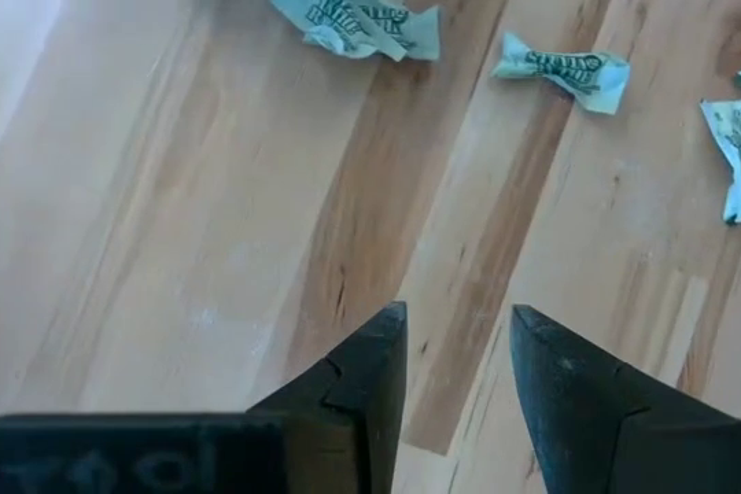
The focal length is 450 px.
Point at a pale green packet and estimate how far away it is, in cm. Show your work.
Pixel: (590, 74)
Endpoints: (502, 49), (623, 90)
Size in the image = sqrt((623 - 502)^2 + (90 - 49)^2) = 128 px
Actual size ≈ 5.6 cm
Distance from the camera = focal length * actual size / size in the image = 450 * 5.6 / 128 = 19.7 cm
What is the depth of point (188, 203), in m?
0.19
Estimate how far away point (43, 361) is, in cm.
18.2
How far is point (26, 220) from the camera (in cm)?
18.4
